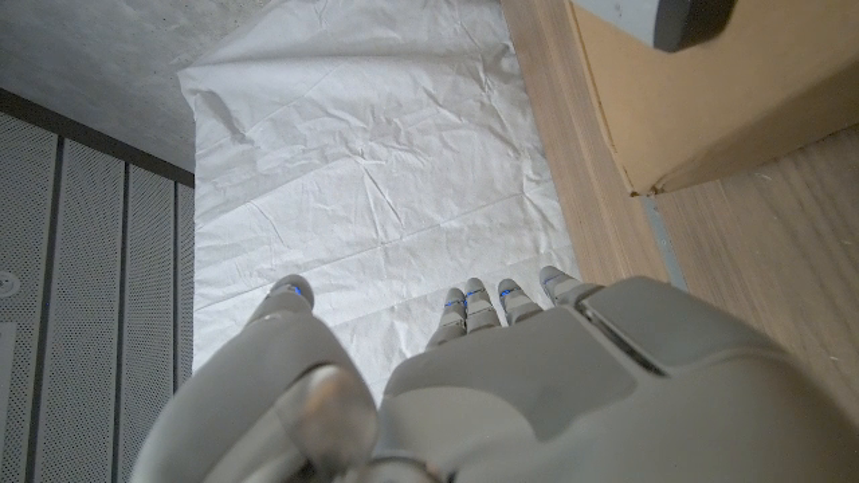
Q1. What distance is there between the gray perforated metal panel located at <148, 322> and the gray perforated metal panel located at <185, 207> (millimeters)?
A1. 528 mm

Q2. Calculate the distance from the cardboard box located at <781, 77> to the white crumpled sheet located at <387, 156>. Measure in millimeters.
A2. 597 mm

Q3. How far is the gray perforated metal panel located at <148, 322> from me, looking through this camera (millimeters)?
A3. 1181 mm

